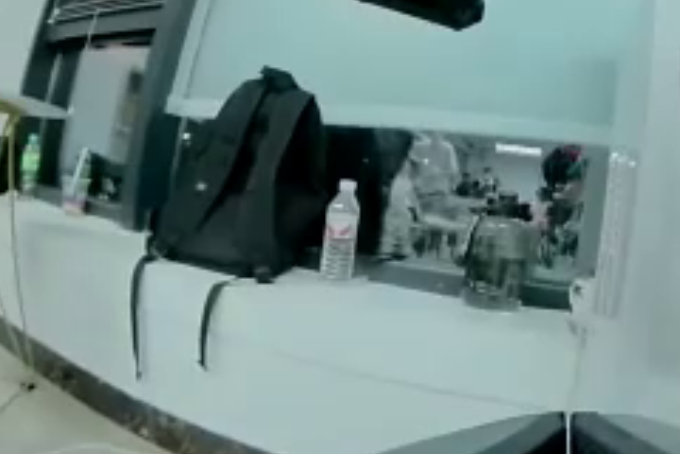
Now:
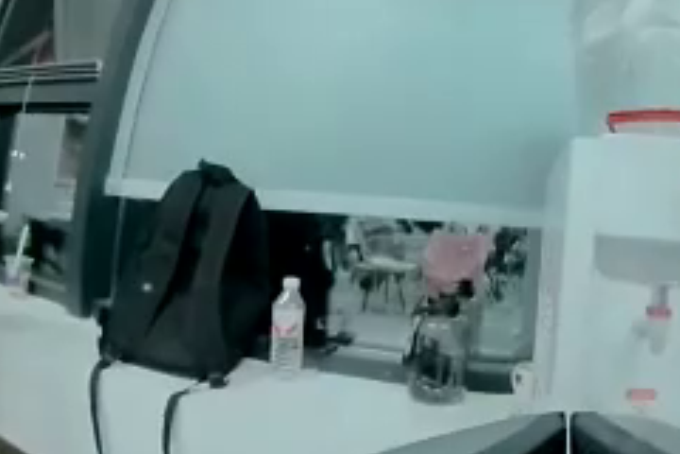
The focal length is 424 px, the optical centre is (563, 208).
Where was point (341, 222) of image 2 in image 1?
[401, 137]
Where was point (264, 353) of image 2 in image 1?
[315, 261]
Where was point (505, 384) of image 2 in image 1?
[563, 299]
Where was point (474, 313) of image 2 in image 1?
[533, 226]
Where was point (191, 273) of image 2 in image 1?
[246, 175]
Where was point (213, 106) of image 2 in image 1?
[278, 29]
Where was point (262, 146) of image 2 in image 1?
[326, 62]
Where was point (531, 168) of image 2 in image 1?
[599, 87]
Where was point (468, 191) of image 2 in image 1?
[533, 107]
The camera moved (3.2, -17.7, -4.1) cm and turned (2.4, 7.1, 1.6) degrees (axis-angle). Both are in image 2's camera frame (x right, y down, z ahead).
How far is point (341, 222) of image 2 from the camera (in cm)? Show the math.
Same point in image 1: (401, 137)
Lens distortion: too large to triangulate
Depth ≈ 114.3 cm
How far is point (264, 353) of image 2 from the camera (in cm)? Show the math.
Same point in image 1: (315, 261)
Lens distortion: too large to triangulate
Depth ≈ 96.9 cm
